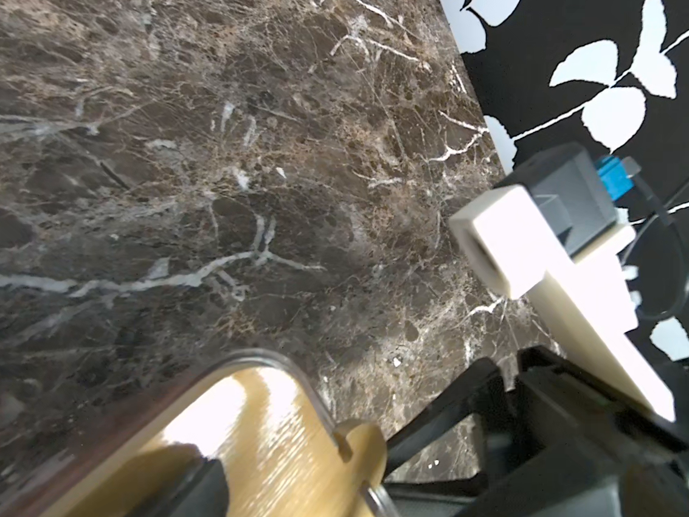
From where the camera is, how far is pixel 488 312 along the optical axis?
41.7 centimetres

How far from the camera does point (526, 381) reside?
15.3 cm

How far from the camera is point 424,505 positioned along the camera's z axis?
6.77 inches

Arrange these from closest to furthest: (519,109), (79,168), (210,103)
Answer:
(79,168)
(210,103)
(519,109)

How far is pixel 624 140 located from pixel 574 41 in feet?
0.48

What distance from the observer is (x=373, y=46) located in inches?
16.28

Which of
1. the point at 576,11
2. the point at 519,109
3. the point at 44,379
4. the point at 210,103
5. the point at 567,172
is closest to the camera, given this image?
the point at 567,172

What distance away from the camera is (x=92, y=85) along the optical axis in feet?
0.79

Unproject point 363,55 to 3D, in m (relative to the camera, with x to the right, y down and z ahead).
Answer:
(0.022, -0.188, 0.400)

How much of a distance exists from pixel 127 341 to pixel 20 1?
165 mm

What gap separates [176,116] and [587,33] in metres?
0.53

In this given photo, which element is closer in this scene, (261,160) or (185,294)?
(185,294)

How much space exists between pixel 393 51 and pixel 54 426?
1.324ft

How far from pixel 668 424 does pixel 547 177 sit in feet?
0.26

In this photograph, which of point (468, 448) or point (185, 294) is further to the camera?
point (468, 448)

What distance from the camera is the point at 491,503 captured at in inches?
4.45

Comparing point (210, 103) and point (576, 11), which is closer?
point (210, 103)

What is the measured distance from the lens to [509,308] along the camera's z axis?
44.5 cm

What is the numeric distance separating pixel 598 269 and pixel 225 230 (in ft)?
0.68

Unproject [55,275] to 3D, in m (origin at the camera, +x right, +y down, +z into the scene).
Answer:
(-0.124, 0.006, 0.208)

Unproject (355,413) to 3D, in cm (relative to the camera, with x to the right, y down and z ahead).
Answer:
(1.0, 9.7, 28.3)

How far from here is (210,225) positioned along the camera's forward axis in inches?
10.14

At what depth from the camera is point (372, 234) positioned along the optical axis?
34.0 cm
